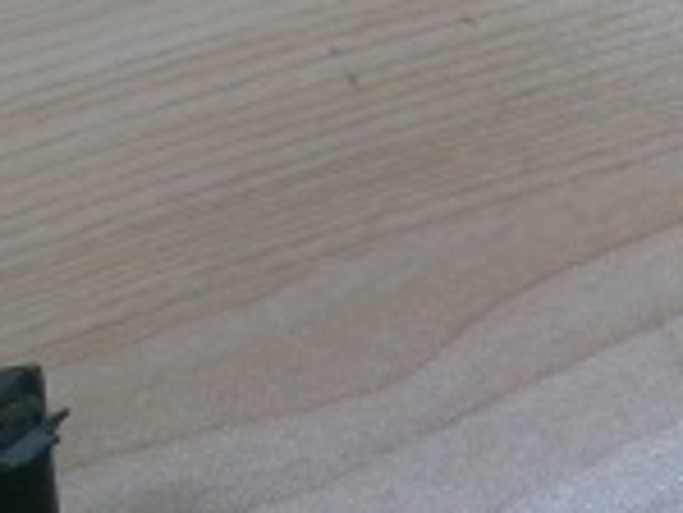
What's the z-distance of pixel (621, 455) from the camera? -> 10.7cm
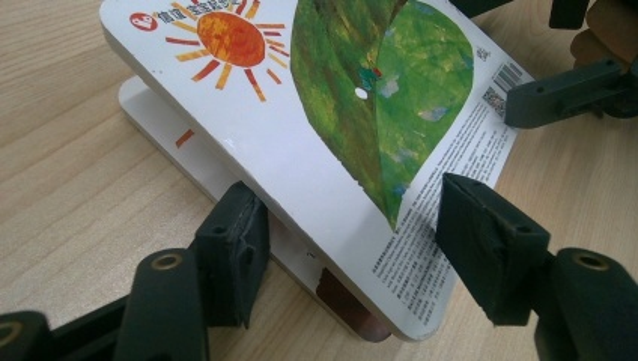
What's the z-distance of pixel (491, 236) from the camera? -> 7.1cm
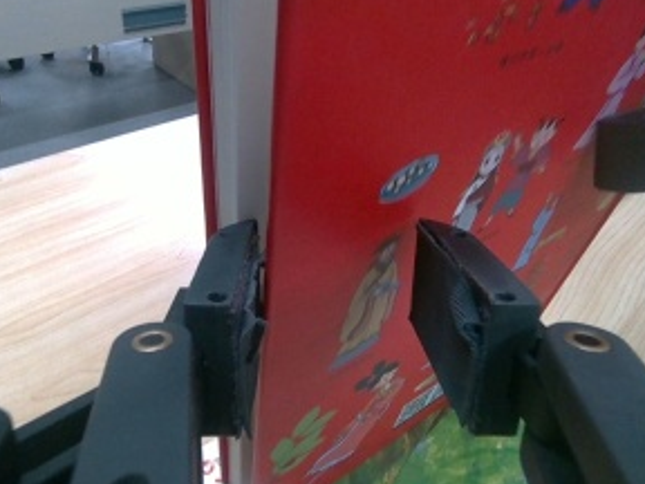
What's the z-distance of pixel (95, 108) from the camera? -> 166.0cm
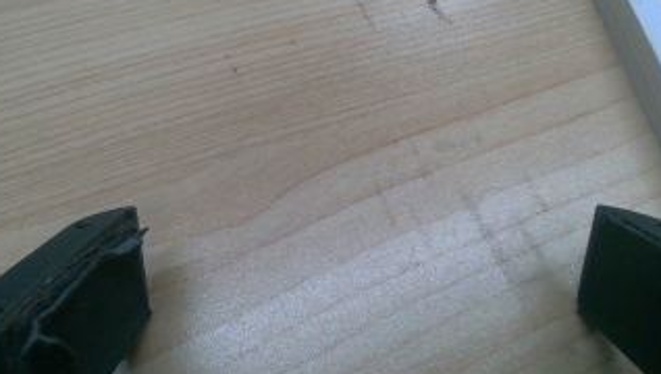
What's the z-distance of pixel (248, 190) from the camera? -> 10.9cm
